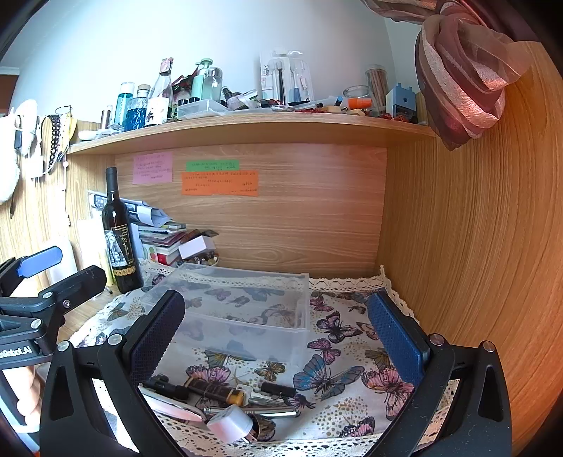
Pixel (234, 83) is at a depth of 0.461 metres.
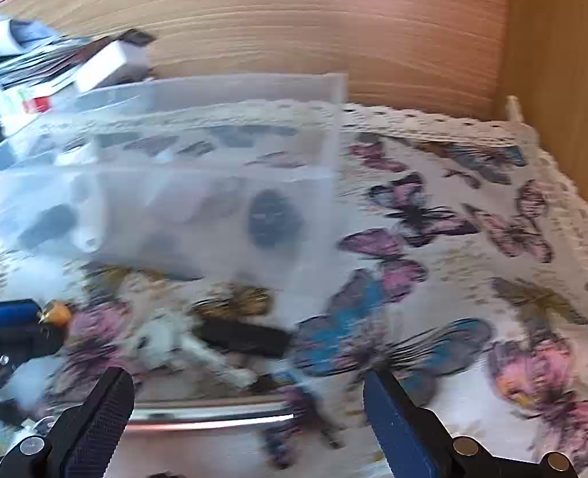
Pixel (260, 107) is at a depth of 0.351 metres.
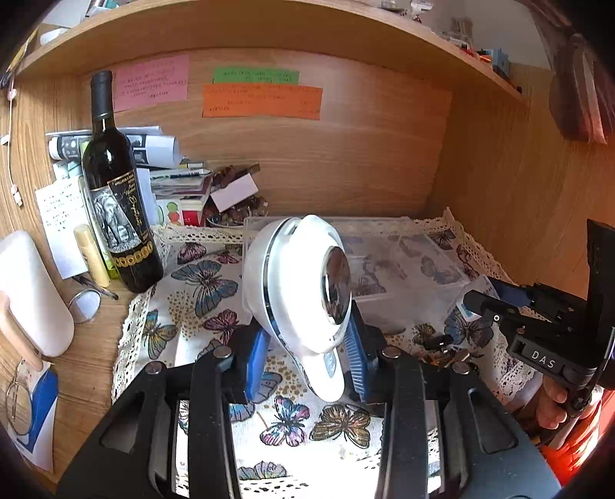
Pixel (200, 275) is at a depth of 0.292 metres.
